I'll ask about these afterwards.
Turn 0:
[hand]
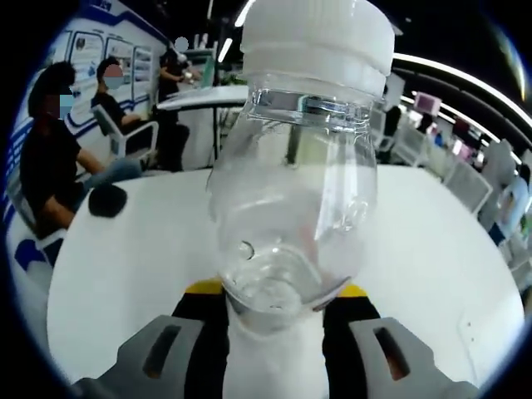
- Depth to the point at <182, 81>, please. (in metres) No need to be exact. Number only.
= 1.36
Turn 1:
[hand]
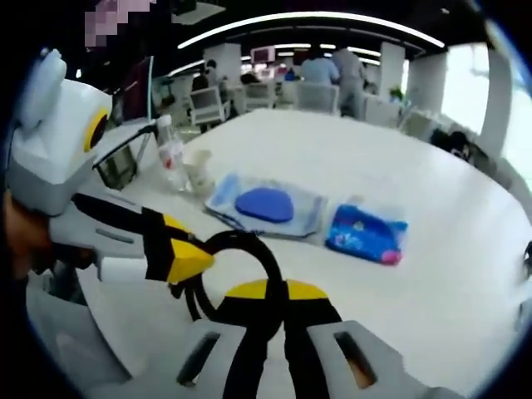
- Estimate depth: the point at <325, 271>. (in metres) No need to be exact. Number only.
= 0.23
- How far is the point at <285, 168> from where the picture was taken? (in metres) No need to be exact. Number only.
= 0.43
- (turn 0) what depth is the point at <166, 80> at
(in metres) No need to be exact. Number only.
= 1.30
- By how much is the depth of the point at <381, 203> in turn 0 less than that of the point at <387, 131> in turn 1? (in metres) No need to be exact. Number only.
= 0.40
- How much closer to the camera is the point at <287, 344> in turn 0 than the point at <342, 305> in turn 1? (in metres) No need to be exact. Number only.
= 0.07
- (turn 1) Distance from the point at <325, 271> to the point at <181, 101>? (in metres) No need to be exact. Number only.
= 5.75
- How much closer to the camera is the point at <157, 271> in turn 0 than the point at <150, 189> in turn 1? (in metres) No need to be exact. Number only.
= 0.24
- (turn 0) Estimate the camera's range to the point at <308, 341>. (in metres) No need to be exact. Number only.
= 0.12
